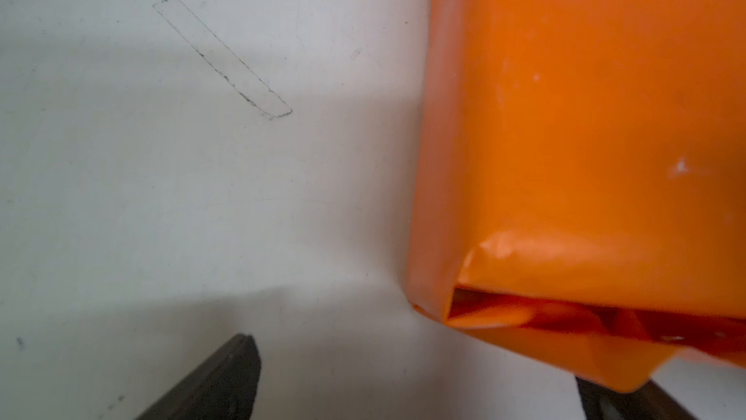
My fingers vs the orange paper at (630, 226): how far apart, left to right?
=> 2.0in right
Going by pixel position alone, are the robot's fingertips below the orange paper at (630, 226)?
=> yes
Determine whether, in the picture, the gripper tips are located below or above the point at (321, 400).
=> above
